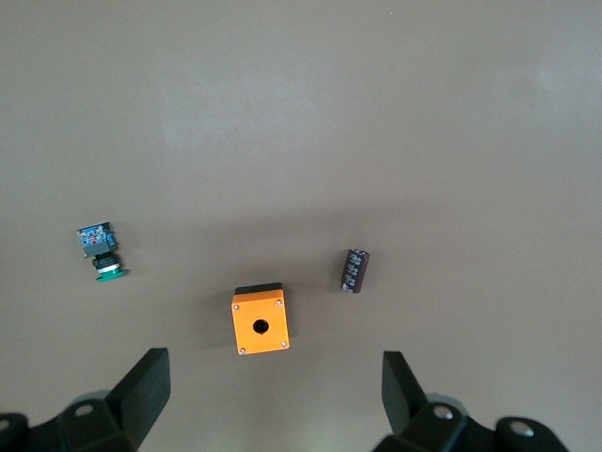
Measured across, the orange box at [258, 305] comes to 7.1 centimeters.
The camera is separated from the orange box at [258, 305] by 49.7 centimeters.
